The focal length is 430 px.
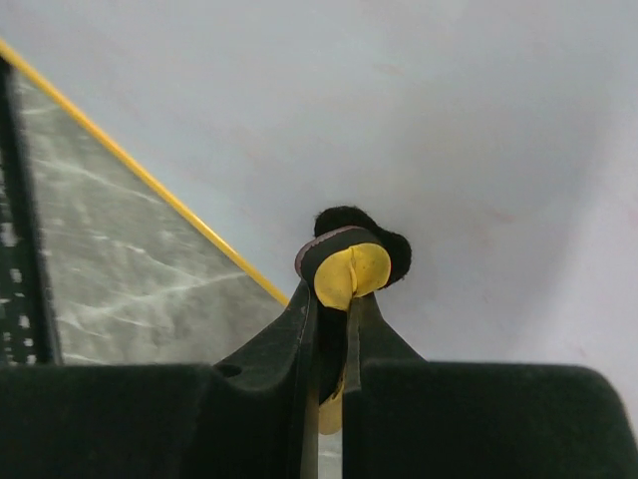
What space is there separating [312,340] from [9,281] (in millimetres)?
164

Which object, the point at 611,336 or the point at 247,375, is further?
the point at 611,336

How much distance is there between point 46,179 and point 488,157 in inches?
7.92

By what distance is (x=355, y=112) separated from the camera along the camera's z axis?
0.197m

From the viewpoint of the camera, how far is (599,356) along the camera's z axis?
24.6cm

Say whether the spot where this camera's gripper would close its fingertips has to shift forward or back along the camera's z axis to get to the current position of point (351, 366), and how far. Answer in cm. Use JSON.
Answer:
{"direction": "back", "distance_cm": 6.8}

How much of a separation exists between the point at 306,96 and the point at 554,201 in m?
0.139

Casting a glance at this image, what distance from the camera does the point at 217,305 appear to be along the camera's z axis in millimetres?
215

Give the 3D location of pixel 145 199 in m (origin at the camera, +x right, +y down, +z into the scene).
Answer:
(-0.077, -0.018, 0.199)

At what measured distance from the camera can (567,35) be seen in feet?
0.642

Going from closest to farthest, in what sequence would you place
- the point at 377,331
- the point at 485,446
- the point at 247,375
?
the point at 485,446
the point at 247,375
the point at 377,331

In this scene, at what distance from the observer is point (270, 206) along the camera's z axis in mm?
205

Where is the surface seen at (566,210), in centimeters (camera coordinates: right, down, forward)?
(13.2, -1.6, 21.9)

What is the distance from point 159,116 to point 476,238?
16.1cm

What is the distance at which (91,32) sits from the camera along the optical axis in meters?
0.180

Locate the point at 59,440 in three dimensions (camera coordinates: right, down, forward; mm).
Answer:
(-19, 15, 34)

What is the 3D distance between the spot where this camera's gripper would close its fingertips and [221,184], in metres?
0.084

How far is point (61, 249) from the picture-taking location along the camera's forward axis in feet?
0.661

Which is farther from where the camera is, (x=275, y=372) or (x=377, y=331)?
(x=377, y=331)

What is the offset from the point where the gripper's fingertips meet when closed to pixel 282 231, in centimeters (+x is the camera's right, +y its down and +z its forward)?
(-2.4, -2.2, 5.9)

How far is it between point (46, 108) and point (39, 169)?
0.026 metres

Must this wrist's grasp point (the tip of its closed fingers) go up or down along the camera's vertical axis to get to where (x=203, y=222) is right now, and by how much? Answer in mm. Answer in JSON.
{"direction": "up", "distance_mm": 26}

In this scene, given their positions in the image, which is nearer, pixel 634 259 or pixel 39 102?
pixel 39 102

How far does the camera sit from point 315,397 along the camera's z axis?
12.1 centimetres

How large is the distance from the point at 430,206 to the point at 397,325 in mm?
66

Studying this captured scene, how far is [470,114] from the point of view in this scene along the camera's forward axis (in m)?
0.202

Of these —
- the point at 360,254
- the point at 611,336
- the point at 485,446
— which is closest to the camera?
the point at 485,446
